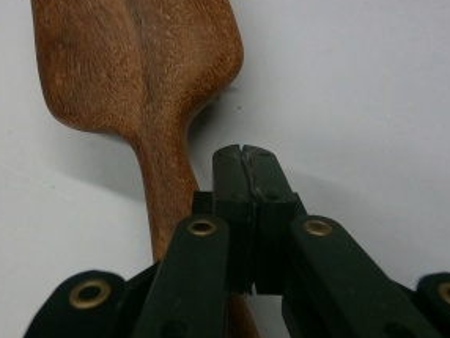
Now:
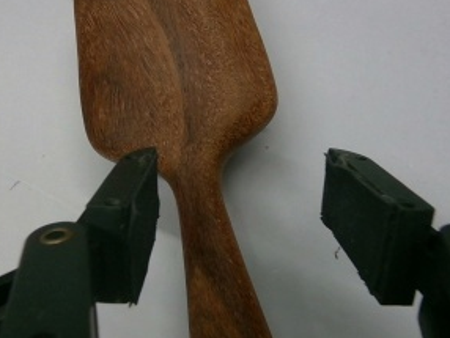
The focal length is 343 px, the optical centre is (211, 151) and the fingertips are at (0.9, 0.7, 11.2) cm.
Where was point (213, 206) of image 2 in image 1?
[177, 165]
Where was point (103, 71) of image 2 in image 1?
[58, 35]
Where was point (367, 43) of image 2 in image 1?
out of view
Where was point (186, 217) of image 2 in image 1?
[149, 179]
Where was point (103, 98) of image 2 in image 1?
[59, 62]
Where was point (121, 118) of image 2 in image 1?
[78, 82]
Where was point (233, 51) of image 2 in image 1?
[193, 4]
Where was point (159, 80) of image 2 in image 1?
[116, 39]
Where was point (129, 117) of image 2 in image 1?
[86, 79]
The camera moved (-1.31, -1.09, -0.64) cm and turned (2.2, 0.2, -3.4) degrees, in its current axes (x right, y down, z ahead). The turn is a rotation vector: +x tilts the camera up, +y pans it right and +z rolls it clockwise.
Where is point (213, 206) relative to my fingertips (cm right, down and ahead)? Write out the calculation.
In image 1: (177, 165)
Lens distortion: small
With the camera's turn undone = (177, 165) rotated by (-2.2, -0.2, 3.4) degrees = (175, 176)
Disparity in x = 175 - 213 = -38 px
Pixels from centre = 175 - 211 = -36 px
Depth = (focal length * move right - pixels from centre * move ahead) / disparity = (343 * (-1.31) - (-36) * (-0.64)) / (-38) = (-449.33 - 23.04) / (-38) = -472.37 / (-38) = 12.4 cm
Right of the camera = (x - centre x) * depth / focal length = (213 - 211) * 12.4 / 343 = 0.1 cm
Down from the camera = (y - centre y) * depth / focal length = (206 - 151) * 12.4 / 343 = 2.0 cm
From the fingertips = (right, down, depth) - fingertips = (0.1, 2.0, 12.4) - (0.9, 0.7, 11.2) = (-0.8, 1.3, 1.2) cm
Would the fingertips close on that exact spot? maybe
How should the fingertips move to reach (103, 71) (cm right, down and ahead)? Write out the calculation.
In image 1: (58, 35)
Lens distortion: small
With the camera's turn undone = (58, 35) rotated by (-2.2, -0.2, 3.4) degrees = (65, 41)
Disparity in x = 65 - 103 = -38 px
Pixels from centre = 65 - 211 = -146 px
Depth = (focal length * move right - pixels from centre * move ahead) / disparity = (343 * (-1.31) - (-146) * (-0.64)) / (-38) = (-449.33 - 93.44) / (-38) = -542.77 / (-38) = 14.3 cm
Right of the camera = (x - centre x) * depth / focal length = (103 - 211) * 14.3 / 343 = -4.5 cm
Down from the camera = (y - centre y) * depth / focal length = (71 - 151) * 14.3 / 343 = -3.3 cm
From the fingertips = (right, down, depth) - fingertips = (-4.5, -3.3, 14.3) - (0.9, 0.7, 11.2) = (-5.4, -4.0, 3.1) cm
Would the fingertips close on that exact spot? no
